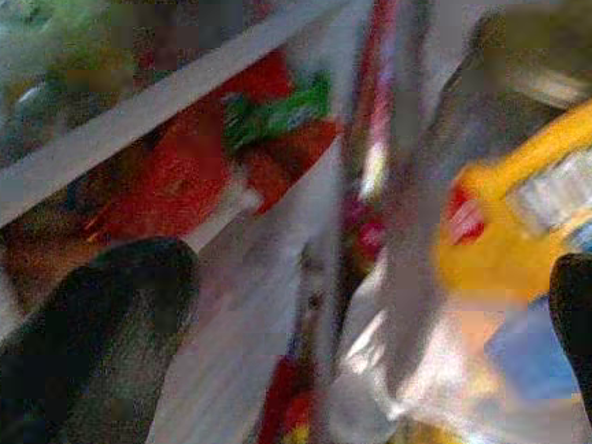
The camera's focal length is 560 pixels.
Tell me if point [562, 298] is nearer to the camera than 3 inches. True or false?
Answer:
False.
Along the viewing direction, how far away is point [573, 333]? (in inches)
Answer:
Approx. 3.7 inches.
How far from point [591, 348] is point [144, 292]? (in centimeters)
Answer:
Approx. 7.1 centimeters.
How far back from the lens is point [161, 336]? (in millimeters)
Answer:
Approx. 89 millimeters.
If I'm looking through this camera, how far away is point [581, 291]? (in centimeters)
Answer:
Approx. 9.2 centimeters.
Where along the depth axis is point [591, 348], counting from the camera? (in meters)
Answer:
Approx. 0.088 meters.
